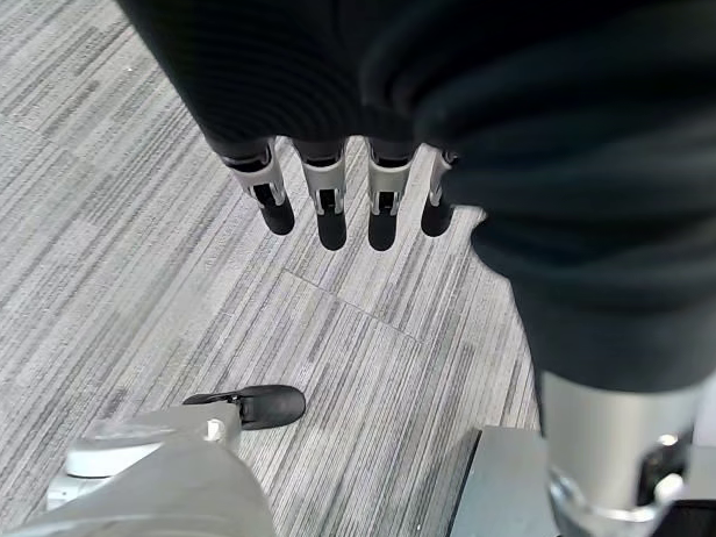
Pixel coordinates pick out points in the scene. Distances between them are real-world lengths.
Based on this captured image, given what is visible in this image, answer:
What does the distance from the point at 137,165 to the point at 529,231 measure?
67.4cm

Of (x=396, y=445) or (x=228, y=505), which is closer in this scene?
(x=228, y=505)

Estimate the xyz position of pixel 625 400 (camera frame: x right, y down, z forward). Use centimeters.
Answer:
(5.4, 2.7, 7.1)

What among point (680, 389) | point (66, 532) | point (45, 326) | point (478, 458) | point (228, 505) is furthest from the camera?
point (478, 458)

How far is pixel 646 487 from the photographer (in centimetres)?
8.1

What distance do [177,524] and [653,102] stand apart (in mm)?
244

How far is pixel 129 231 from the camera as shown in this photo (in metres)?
0.563

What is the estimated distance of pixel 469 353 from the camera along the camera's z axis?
67.3 cm

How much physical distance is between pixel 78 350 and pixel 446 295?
593mm

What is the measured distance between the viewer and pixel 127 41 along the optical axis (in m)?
0.667

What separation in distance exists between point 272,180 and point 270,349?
46.3cm

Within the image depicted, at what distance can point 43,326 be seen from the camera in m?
0.496

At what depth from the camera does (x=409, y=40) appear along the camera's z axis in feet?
0.181

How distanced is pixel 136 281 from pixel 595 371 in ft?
1.978

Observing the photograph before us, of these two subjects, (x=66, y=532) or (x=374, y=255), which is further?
(x=374, y=255)

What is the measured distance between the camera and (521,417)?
66.3cm

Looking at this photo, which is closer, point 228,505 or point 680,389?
point 680,389

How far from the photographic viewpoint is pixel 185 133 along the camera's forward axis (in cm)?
63.7

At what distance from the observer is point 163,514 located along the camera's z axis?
0.191 meters

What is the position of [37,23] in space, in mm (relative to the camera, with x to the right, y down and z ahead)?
(-532, -406, 632)

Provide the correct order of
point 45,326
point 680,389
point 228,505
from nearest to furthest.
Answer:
1. point 680,389
2. point 228,505
3. point 45,326

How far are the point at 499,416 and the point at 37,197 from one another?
827 millimetres

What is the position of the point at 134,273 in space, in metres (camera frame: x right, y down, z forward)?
(-0.330, 0.009, 0.546)
